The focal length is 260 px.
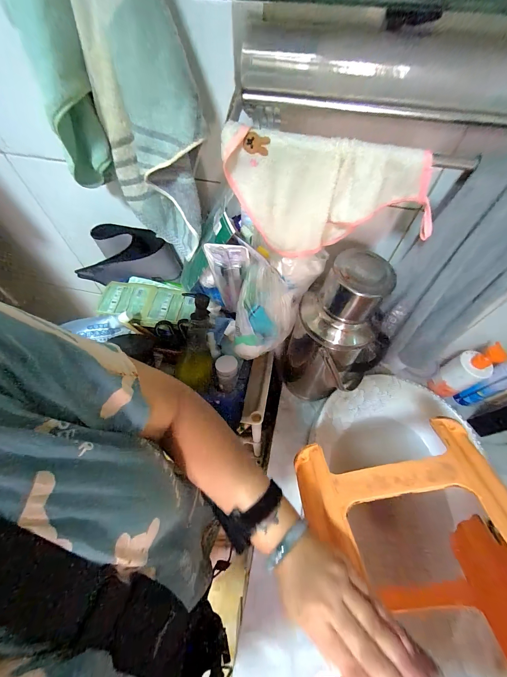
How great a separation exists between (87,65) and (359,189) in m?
0.35

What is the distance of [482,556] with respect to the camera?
45.5cm

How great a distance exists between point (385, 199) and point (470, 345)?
1.848 ft

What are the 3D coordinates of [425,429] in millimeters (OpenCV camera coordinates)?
(432, 229, 661)

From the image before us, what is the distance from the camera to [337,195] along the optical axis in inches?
12.67

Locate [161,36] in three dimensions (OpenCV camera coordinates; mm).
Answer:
(-96, -314, 273)

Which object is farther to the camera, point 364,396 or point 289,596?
point 364,396

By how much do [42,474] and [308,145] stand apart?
382mm

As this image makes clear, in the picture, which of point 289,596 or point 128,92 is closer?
point 289,596

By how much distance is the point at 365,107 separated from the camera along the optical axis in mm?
300

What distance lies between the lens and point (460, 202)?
30.8 centimetres

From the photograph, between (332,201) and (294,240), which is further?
(294,240)

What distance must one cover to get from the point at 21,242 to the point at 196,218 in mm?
569

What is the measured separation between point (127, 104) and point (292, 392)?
639 millimetres

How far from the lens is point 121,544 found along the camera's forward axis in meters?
0.22

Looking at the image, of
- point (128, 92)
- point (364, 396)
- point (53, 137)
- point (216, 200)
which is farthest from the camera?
point (364, 396)

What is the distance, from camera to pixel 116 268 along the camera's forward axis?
604mm

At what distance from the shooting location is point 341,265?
0.42 m

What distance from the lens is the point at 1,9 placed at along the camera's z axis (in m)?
0.33

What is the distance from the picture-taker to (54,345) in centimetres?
20.7

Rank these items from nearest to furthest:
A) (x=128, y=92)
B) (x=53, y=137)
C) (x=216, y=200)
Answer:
(x=128, y=92) → (x=216, y=200) → (x=53, y=137)

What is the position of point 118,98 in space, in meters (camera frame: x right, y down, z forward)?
(-0.165, -0.293, 0.321)

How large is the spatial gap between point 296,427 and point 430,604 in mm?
361
